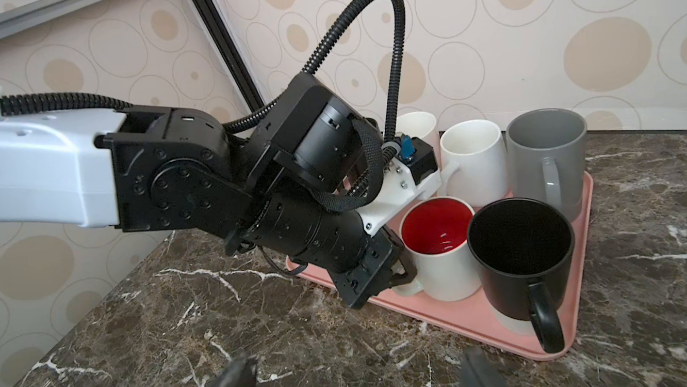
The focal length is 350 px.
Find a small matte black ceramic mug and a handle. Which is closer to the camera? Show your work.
Small matte black ceramic mug: at (520, 235), depth ≈ 35.2 cm
Handle: at (544, 320), depth ≈ 26.6 cm
Compare the depths: 26.6 < 35.2
Closer to the camera: handle
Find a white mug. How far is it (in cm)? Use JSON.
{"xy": [435, 222], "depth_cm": 42.0}
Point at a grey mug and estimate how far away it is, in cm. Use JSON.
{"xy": [544, 134], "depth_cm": 41.8}
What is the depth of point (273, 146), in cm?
23.0
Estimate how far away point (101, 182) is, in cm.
19.2
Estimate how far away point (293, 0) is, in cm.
71.1
